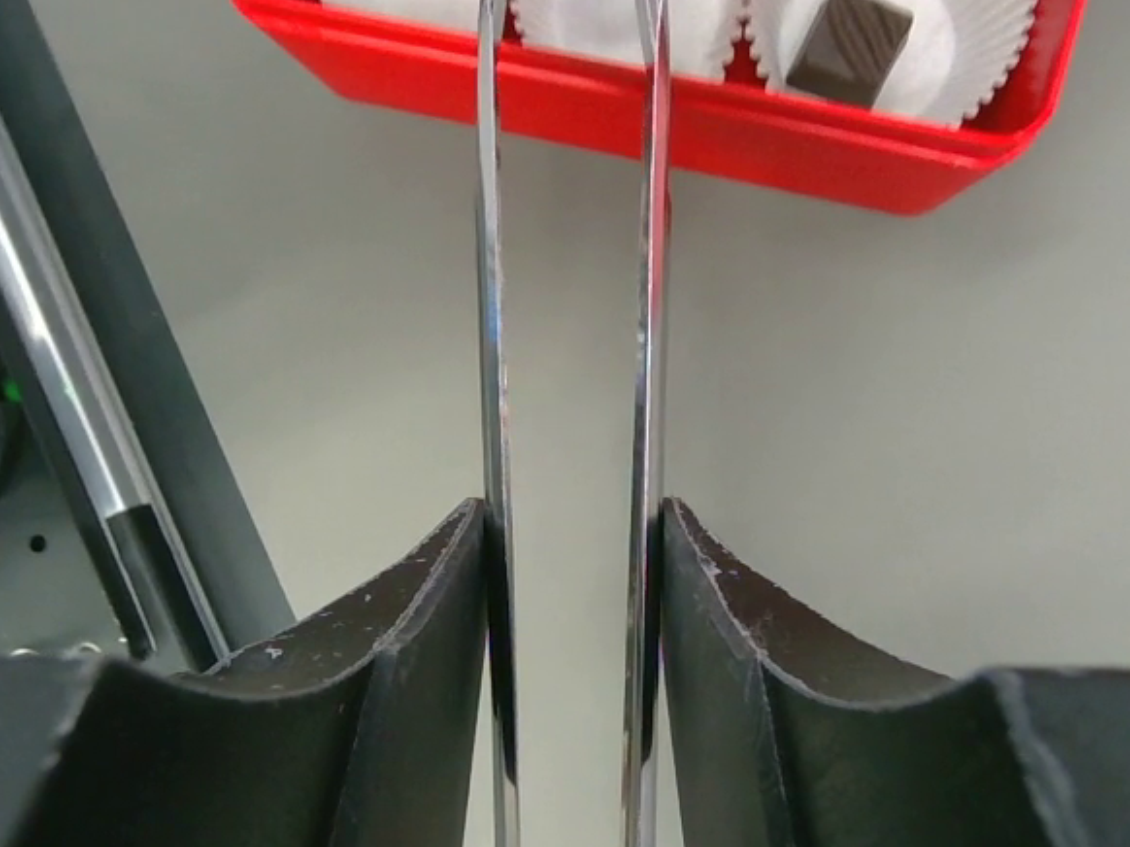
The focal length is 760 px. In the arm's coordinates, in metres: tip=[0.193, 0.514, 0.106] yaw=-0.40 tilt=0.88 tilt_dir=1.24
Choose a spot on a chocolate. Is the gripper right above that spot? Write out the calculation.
Chocolate: at (859, 33)
Going straight down, the gripper lands at: (602, 477)
Offset right in the image ≈ 0.073 m
Offset up in the image ≈ 0.126 m
Image right, in the arm's axes = (cos(yaw), sin(yaw)) = (cos(-0.40), sin(-0.40)) = (0.921, -0.389)
Image up, in the arm's axes = (-sin(yaw), cos(yaw)) = (0.389, 0.921)
Move = offset right · image right + offset up · image up = 0.073 · (0.921, -0.389) + 0.126 · (0.389, 0.921) = (0.116, 0.088) m
Goal = tip + move = (0.193, 0.514) + (0.116, 0.088) = (0.309, 0.602) m
Distance to move = √(0.116² + 0.088²) = 0.146 m
Lined up (within 0.02 m)? 0.146 ≥ 0.02, so no
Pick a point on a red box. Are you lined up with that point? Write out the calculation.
Red box: at (734, 131)
Going straight down, the gripper lands at: (602, 477)
Offset right in the image ≈ 0.035 m
Offset up in the image ≈ 0.090 m
Image right, in the arm's axes = (cos(yaw), sin(yaw)) = (cos(-0.40), sin(-0.40)) = (0.921, -0.389)
Image up, in the arm's axes = (-sin(yaw), cos(yaw)) = (0.389, 0.921)
Move = offset right · image right + offset up · image up = 0.035 · (0.921, -0.389) + 0.090 · (0.389, 0.921) = (0.067, 0.069) m
Goal = tip + move = (0.193, 0.514) + (0.067, 0.069) = (0.260, 0.583) m
Distance to move = √(0.067² + 0.069²) = 0.096 m
Lined up (within 0.02 m)? 0.096 ≥ 0.02, so no
